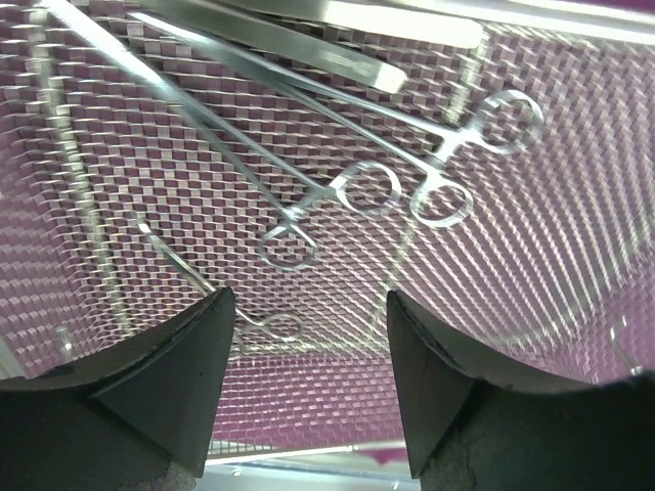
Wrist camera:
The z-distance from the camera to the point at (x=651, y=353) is 10 inches.
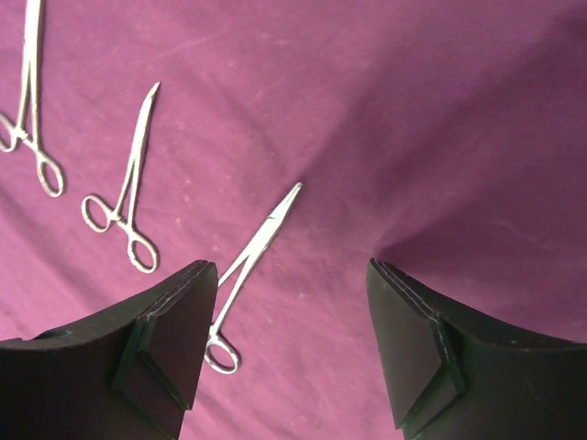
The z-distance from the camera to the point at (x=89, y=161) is 8 inches.
